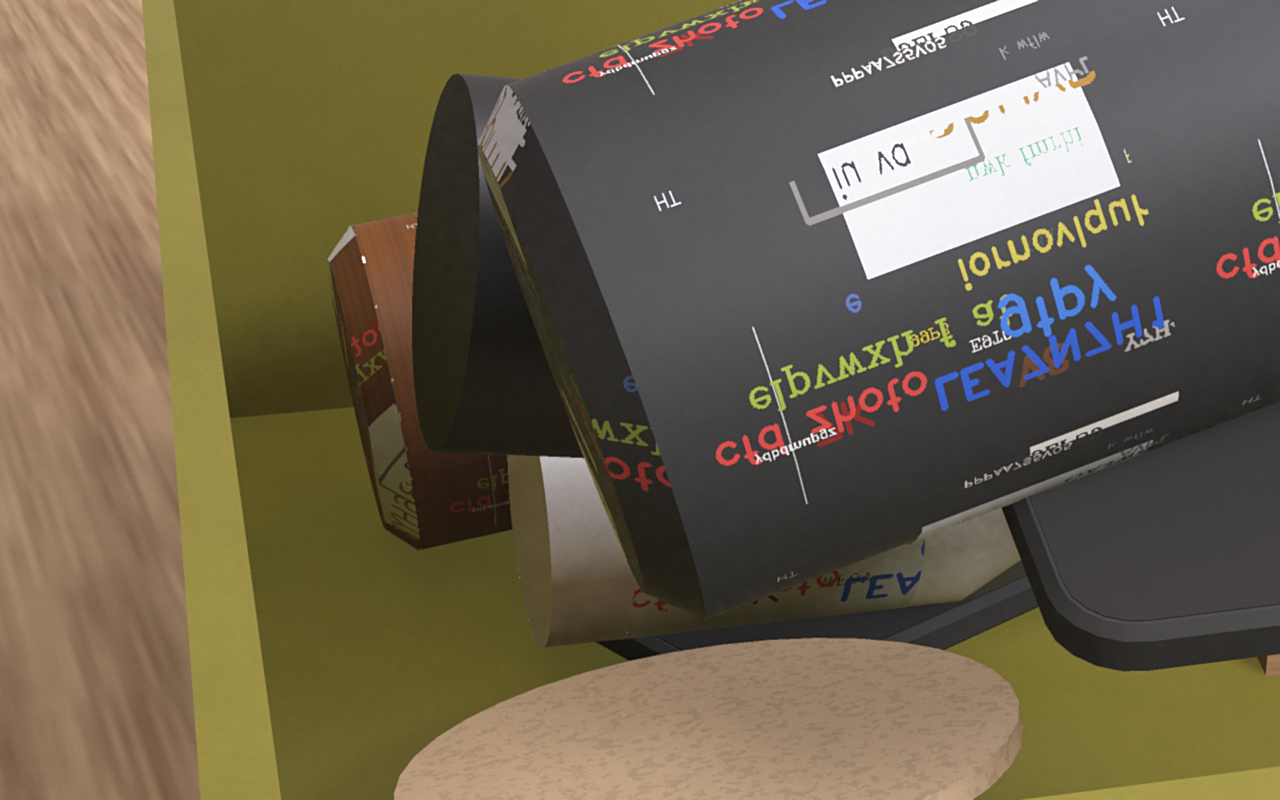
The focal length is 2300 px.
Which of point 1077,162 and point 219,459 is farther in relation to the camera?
point 1077,162

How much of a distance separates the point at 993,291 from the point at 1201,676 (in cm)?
19.2

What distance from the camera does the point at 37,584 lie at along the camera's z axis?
489mm

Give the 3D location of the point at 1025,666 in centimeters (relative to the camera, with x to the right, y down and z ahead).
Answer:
(7.4, 5.1, 44.3)

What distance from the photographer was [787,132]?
27.1 centimetres

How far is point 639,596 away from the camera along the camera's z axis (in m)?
0.415

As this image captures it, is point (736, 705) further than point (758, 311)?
Yes

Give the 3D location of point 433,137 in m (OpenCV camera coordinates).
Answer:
(-0.034, -0.043, 0.381)

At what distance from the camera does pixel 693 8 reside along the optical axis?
21.75 inches

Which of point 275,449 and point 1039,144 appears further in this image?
point 275,449

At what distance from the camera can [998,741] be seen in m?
0.342

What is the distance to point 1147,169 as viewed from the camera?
27.0 centimetres

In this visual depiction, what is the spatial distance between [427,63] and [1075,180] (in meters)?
0.297

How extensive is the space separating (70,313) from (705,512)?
414 millimetres

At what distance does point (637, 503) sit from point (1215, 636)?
7.3 centimetres

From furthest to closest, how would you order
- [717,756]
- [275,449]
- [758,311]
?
1. [275,449]
2. [717,756]
3. [758,311]

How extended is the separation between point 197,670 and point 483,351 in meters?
0.145

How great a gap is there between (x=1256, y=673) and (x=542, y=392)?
169 millimetres

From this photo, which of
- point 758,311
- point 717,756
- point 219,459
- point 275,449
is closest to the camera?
point 219,459

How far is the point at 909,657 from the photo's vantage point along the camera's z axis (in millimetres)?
388

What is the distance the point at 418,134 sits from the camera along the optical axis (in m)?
0.549

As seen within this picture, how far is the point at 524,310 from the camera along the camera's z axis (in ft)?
1.116

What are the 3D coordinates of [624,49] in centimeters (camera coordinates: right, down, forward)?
(-0.2, -4.4, 29.0)
